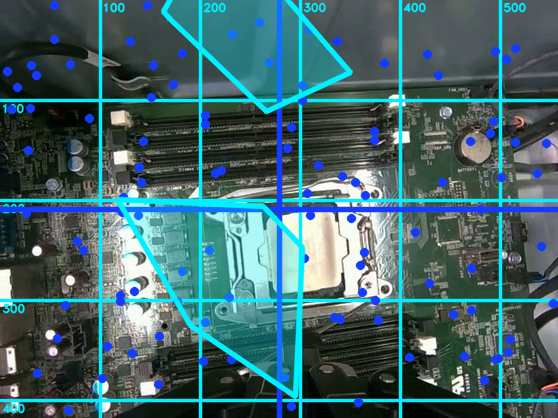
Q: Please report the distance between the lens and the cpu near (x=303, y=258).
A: Estimated at 19.2 centimetres.
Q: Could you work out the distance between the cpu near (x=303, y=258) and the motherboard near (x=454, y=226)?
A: Around 10.0 centimetres.
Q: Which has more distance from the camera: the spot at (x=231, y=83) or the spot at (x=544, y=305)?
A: The spot at (x=544, y=305) is the farther one.
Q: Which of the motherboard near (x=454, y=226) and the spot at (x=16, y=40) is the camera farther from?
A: The motherboard near (x=454, y=226) is farther.
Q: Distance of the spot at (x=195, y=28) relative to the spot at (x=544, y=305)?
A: I'd say 27.0 centimetres.
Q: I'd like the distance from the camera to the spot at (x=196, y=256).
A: It's roughly 19.3 centimetres from the lens.
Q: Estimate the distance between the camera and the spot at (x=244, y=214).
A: Looks like 19.1 centimetres.
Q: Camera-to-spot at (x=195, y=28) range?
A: 13.8 centimetres or so.
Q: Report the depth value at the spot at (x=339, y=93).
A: Estimated at 20.6 centimetres.
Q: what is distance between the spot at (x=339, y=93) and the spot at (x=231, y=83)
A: Looks like 6.4 centimetres.
